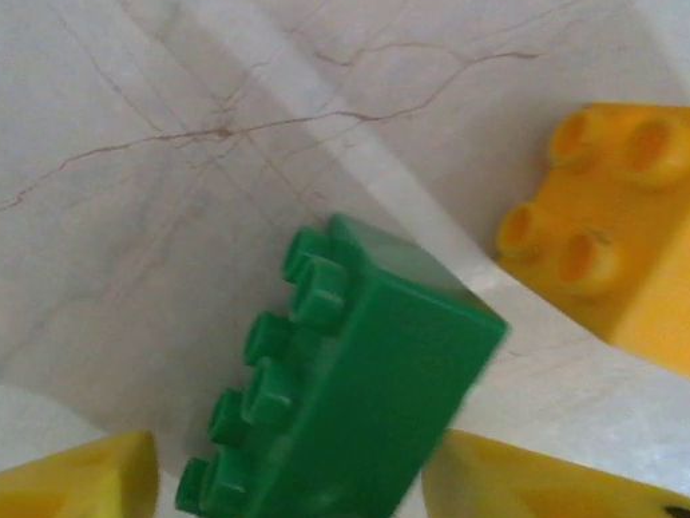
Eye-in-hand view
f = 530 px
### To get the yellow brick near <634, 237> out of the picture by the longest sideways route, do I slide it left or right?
Left.

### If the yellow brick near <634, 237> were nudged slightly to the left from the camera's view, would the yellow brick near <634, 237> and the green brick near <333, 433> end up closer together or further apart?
Closer together.

